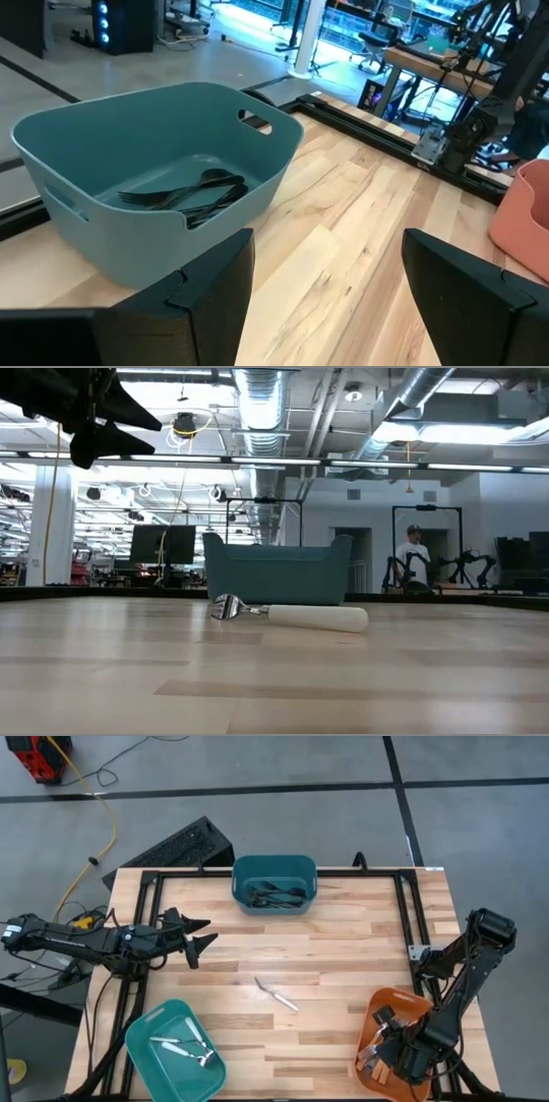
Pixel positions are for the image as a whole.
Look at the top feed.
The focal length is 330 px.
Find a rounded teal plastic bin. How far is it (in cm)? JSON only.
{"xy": [104, 174], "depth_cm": 38.3}
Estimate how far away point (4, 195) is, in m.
1.338
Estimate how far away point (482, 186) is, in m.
0.655
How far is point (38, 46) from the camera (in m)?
2.430
